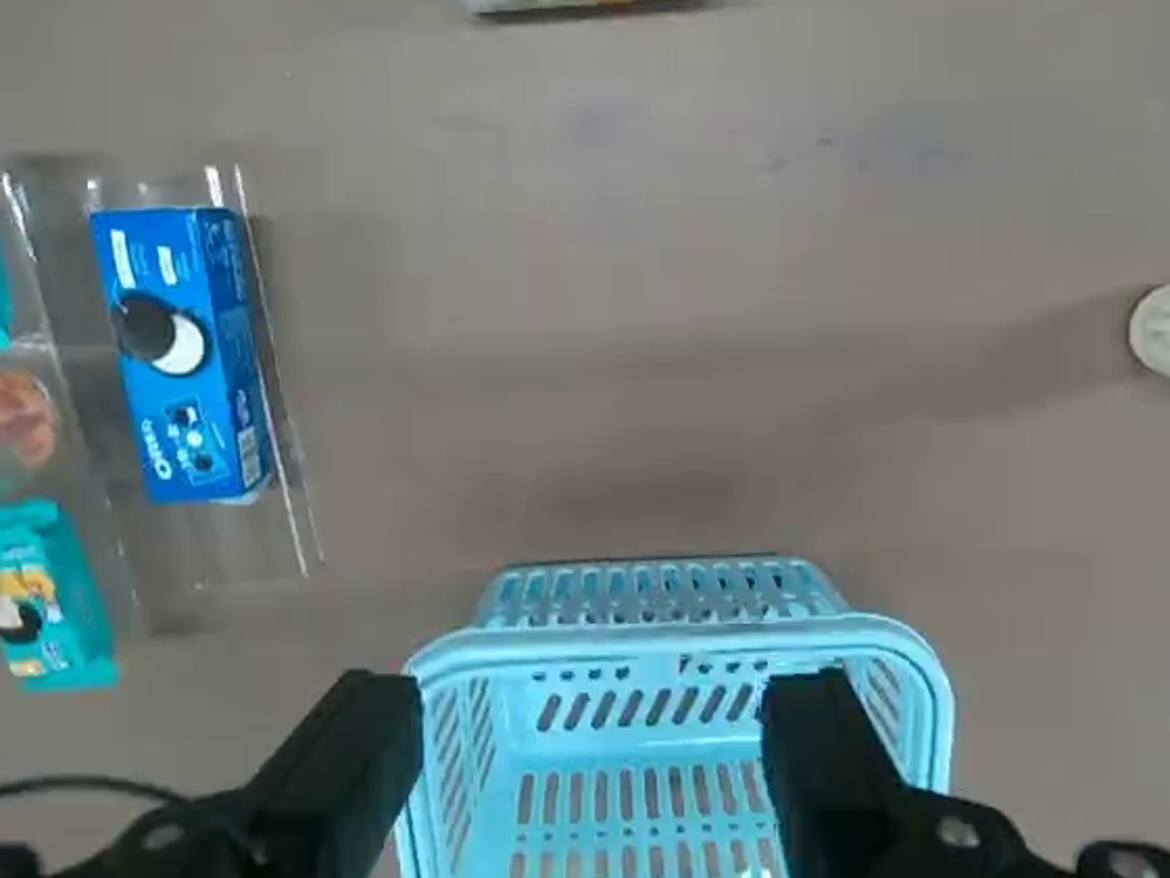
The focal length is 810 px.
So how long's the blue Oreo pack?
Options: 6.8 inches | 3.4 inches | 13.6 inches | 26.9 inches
6.8 inches
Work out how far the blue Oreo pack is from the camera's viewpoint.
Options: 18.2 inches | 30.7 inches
18.2 inches
